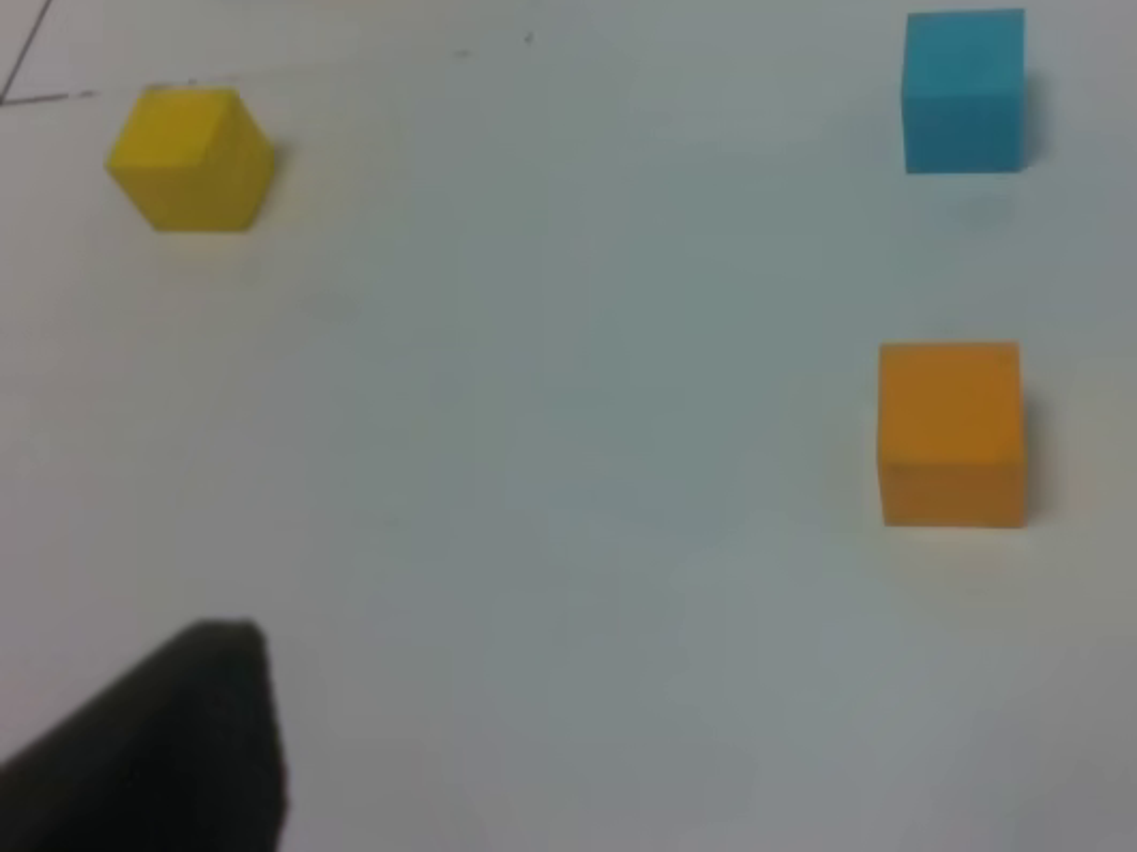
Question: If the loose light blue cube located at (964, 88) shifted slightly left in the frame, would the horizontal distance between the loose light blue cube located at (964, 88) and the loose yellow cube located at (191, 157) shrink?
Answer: yes

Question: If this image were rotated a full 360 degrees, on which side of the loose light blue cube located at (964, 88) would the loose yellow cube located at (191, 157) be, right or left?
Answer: left

